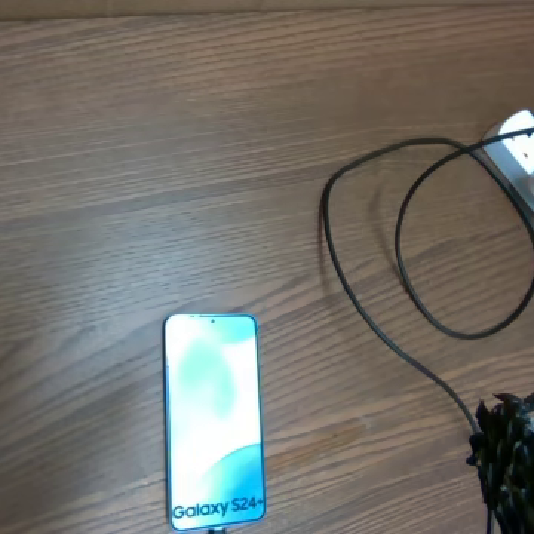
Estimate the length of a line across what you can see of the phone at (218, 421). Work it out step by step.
True span ≈ 7.4 cm
Endpoints: (167, 423), (260, 420)
Span in the image = √((260 - 167)² + (423 - 420)²) = 93 px
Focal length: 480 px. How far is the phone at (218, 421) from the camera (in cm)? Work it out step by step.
Distance from the camera = focal length × true span / span in the image = 480 × 7.4 / 93 = 38.2 cm
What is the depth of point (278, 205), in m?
0.43
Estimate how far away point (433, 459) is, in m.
0.43
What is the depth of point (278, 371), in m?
0.40
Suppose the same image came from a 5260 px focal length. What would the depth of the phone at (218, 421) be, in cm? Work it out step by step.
Distance from the camera = focal length × true span / span in the image = 5260 × 7.4 / 93 = 418.5 cm
